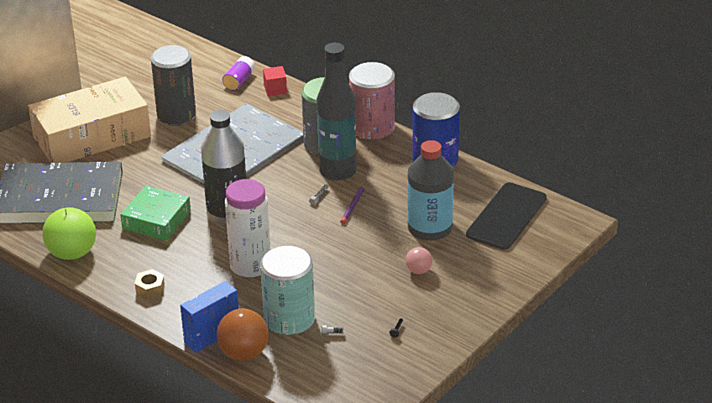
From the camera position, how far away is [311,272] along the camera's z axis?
7.804 ft

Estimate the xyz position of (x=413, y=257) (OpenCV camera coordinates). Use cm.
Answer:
(8.5, 8.2, 249.8)

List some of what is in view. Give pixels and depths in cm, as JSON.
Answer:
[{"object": "jar", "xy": [247, 226], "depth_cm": 245.5}, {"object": "pen", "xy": [352, 205], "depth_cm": 264.4}]

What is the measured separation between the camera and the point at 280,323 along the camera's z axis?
94.64 inches

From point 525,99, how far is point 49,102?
5.979 feet

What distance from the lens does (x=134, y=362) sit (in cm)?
359.0

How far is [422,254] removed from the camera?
2.499 meters

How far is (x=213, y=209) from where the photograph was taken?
8.562 ft

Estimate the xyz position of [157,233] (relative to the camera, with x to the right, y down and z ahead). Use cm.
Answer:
(-30.4, 4.9, 259.3)

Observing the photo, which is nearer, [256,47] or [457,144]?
[457,144]

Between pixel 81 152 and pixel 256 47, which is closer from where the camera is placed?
pixel 81 152

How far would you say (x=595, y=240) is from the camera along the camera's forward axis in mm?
2580

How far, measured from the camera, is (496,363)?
3567 millimetres

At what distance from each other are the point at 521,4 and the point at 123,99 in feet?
7.015

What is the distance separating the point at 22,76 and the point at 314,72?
5.642 ft

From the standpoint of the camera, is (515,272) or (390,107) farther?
(390,107)

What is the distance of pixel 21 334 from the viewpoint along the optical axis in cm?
366.6

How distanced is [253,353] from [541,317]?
1.439 metres
